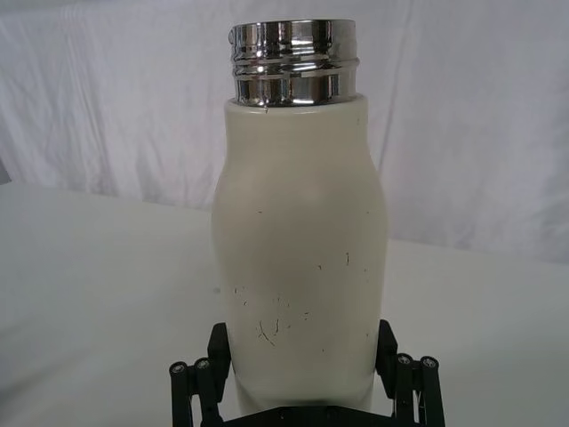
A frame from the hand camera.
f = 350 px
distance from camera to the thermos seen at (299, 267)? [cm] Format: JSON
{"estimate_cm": 11.6}
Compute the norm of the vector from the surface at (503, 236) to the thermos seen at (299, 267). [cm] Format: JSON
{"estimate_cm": 43.7}
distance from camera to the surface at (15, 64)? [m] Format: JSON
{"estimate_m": 0.657}
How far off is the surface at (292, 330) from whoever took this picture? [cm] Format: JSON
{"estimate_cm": 12.8}
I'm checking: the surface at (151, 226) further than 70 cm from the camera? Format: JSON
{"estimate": false}
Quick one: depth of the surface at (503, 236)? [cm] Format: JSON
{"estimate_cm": 45.3}
